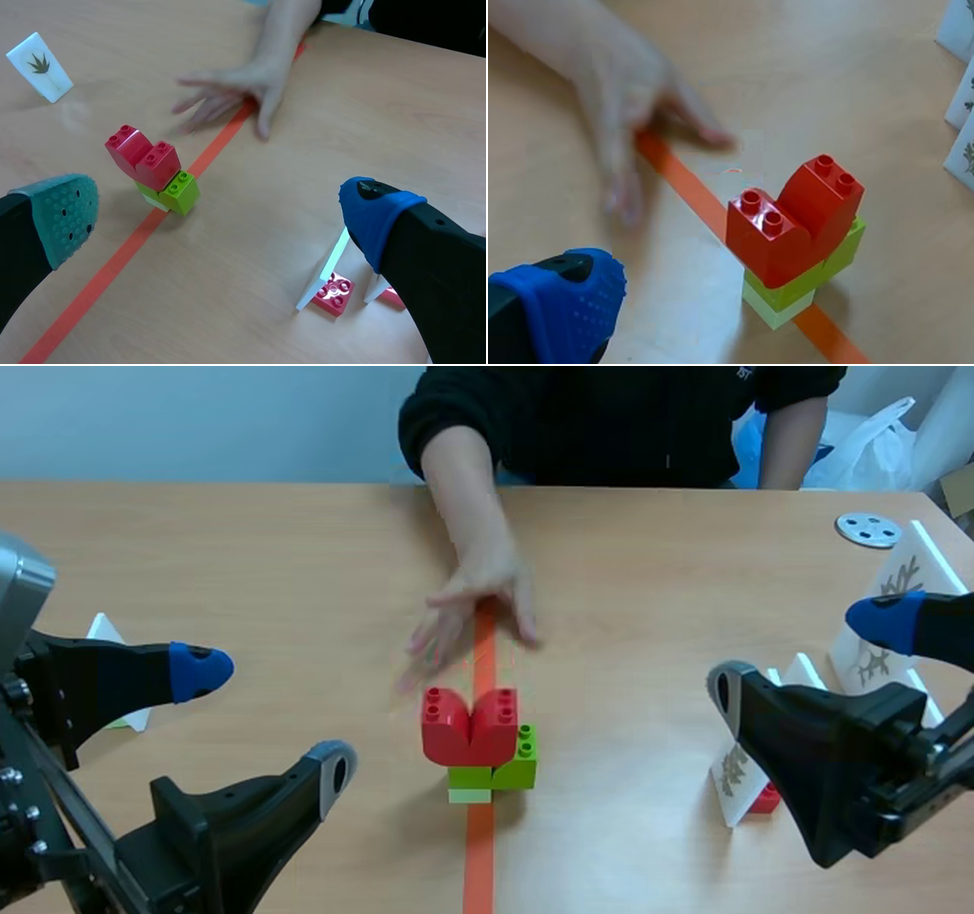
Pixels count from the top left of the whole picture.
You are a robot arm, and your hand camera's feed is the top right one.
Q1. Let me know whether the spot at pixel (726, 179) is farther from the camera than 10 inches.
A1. Yes

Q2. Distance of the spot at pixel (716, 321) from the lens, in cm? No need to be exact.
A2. Around 31 centimeters

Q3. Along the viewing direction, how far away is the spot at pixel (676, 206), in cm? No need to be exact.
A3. Around 37 centimeters

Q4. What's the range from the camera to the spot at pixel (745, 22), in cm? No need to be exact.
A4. Around 54 centimeters

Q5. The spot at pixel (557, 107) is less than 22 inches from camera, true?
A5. Yes

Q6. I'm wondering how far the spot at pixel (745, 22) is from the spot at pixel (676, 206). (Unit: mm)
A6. Around 248 millimeters

